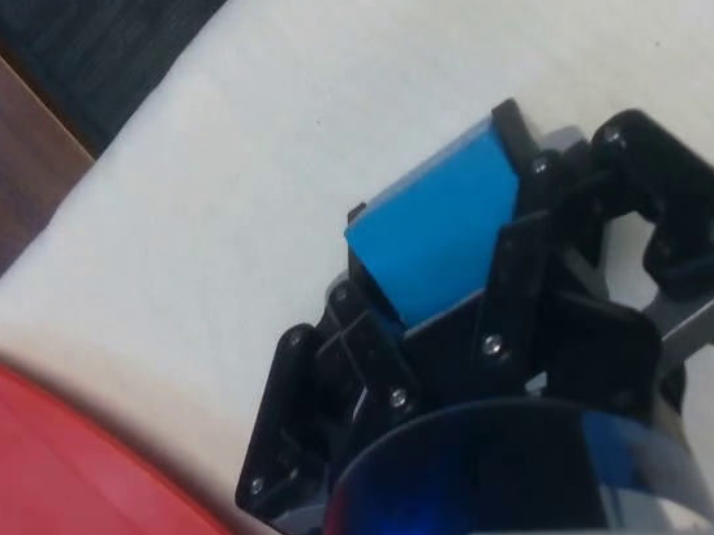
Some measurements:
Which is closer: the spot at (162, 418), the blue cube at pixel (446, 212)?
blue cube at pixel (446, 212)
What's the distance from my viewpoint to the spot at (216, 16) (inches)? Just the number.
10.8
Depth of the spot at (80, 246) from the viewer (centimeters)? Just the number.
30.0
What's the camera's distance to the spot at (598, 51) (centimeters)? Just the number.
24.6
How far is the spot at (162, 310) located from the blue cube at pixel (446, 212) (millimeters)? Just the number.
139
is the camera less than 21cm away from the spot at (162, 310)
No
